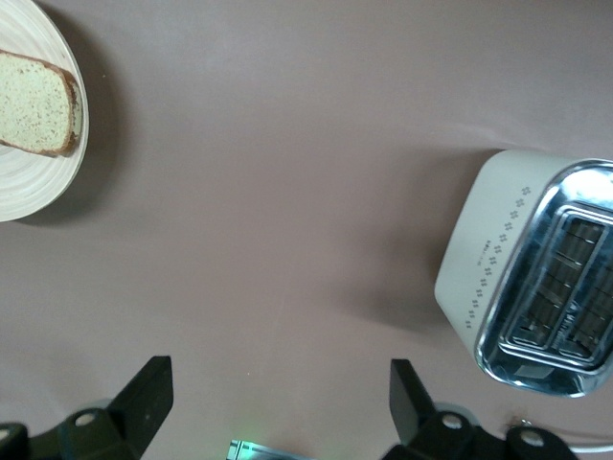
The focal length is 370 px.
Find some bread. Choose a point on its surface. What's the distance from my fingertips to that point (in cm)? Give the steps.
Where the fingertips would meet: pixel (284, 366), depth ~ 16.4 cm
Bread: pixel (41, 110), depth ~ 47.5 cm
Forward = object depth - fingertip depth = 47.5 - 16.4 = 31.1 cm
Right of the fingertips ~ -33.5 cm
Down from the fingertips ~ -21.6 cm
Distance = sqrt(forward**2 + right**2 + down**2) = sqrt(31.1**2 + (-33.5)**2 + (-21.6)**2) = 50.6 cm
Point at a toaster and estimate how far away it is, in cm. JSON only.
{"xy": [524, 287], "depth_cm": 36.6}
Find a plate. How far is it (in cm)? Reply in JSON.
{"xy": [33, 179], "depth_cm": 51.6}
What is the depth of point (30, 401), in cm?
64.4
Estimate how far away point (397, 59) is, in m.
0.48
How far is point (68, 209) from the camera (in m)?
0.55
